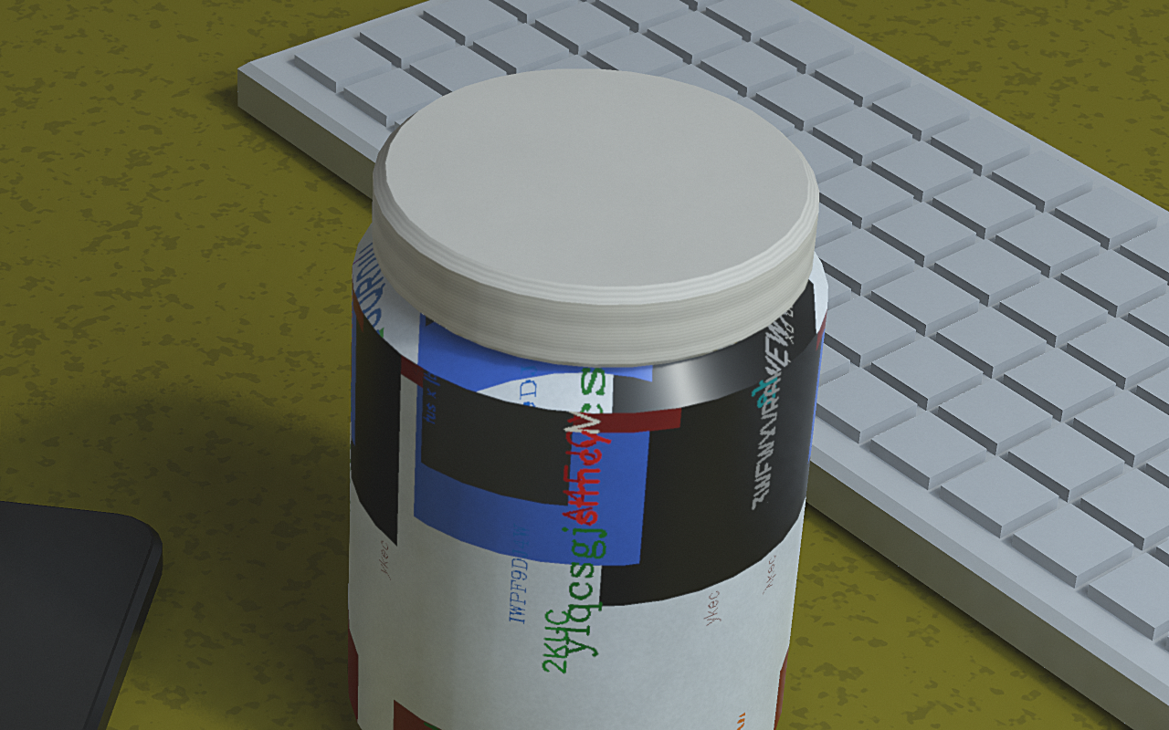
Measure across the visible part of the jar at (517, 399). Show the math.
Actual size ≈ 7.6 cm
Opposite edges: (350, 397), (815, 403)
Apparent size = √((815 - 350)² + (403 - 397)²) = 465 px
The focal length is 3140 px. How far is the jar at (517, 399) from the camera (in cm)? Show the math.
Depth = focal length · actual size / apparent size = 3140 · 7.6 / 465 = 51.3 cm
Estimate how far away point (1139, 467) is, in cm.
61.6
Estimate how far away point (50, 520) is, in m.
0.593
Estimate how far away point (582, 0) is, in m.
0.765
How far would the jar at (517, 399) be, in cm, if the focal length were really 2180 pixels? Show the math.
Depth = focal length · actual size / apparent size = 2180 · 7.6 / 465 = 35.6 cm
